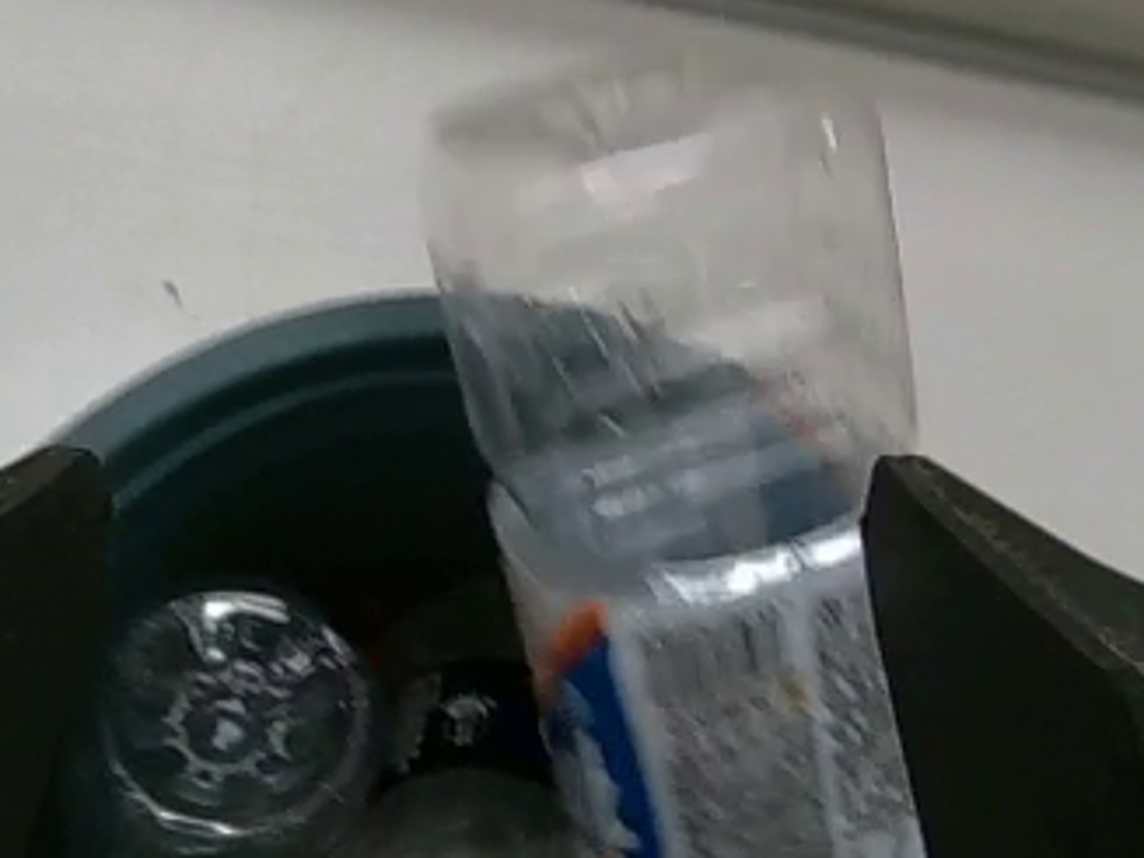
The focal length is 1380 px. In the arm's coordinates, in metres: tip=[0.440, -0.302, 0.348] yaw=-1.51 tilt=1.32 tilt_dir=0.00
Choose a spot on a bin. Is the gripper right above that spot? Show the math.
Bin: pixel (257, 393)
Where the gripper would land: (329, 690)
Gap right in the picture ~ -0.021 m
Gap up in the picture ~ 0.047 m
Picture right, in the arm's axes = (cos(yaw), sin(yaw)) = (cos(-1.51), sin(-1.51)) = (0.061, -0.998)
Picture up, in the arm's axes = (-sin(yaw), cos(yaw)) = (0.998, 0.061)
Move = gap right * picture right + gap up * picture up = -0.021 * (0.061, -0.998) + 0.047 * (0.998, 0.061) = (0.046, 0.024) m
Target = tip + move = (0.440, -0.302) + (0.046, 0.024) = (0.486, -0.278) m
Length of the move = sqrt(0.046**2 + 0.024**2) = 0.052 m
Lined up (within 0.02 m)? 0.052 >= 0.02, so no
